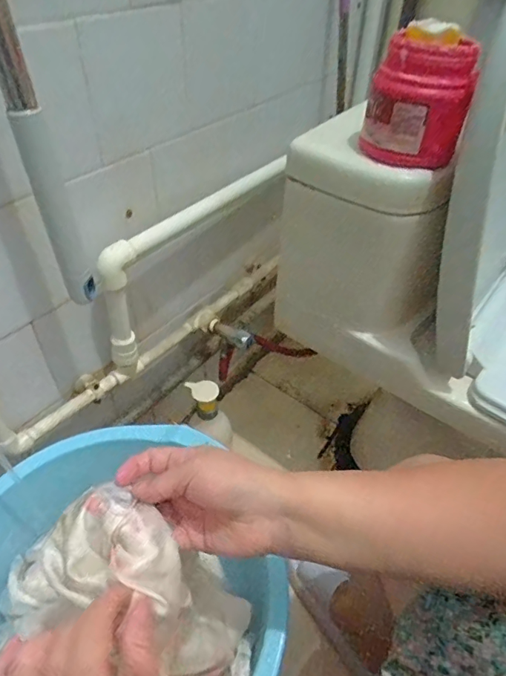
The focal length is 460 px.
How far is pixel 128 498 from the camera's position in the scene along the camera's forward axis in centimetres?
33.4

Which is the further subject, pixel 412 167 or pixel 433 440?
pixel 433 440

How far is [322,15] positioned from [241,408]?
0.768 m

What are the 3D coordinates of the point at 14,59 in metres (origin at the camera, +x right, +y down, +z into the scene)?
(-0.190, -0.222, 0.368)

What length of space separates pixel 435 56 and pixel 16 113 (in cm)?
37.5

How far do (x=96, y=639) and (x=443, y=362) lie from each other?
1.613 feet

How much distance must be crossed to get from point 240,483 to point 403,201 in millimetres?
342

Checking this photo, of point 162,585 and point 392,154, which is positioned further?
point 392,154

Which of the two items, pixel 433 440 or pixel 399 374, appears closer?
pixel 399 374

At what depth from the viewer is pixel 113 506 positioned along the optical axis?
12.80 inches

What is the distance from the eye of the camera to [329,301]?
0.635 meters

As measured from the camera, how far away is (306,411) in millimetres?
1035

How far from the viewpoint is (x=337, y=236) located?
1.859ft

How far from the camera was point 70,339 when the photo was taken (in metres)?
0.645

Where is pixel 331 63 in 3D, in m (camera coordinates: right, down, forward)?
(0.142, -0.497, 0.835)

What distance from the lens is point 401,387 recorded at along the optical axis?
2.064ft

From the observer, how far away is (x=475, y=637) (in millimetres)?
352

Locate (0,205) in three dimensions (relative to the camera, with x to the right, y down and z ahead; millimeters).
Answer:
(-262, -137, 478)

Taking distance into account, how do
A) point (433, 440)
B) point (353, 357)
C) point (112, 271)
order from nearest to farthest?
point (112, 271) → point (353, 357) → point (433, 440)

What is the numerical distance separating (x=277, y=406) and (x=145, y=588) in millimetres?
758

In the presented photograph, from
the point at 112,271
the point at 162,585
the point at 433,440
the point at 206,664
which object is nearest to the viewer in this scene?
the point at 162,585

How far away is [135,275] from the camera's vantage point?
68.4 centimetres

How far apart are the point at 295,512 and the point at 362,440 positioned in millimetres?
646
